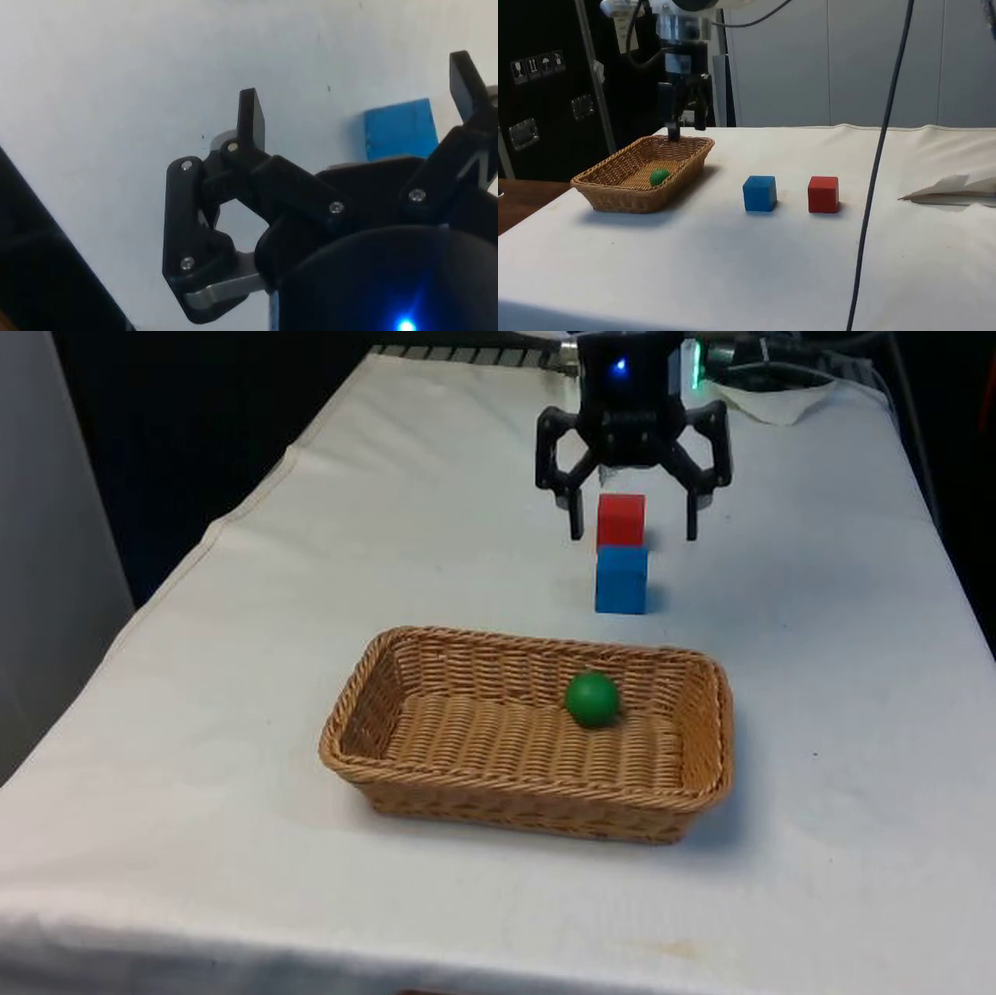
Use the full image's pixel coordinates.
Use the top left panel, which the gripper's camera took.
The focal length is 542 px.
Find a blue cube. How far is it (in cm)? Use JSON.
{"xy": [398, 129], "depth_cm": 38.2}
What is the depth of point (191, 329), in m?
0.613
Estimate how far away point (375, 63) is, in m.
0.390
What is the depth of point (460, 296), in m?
0.106
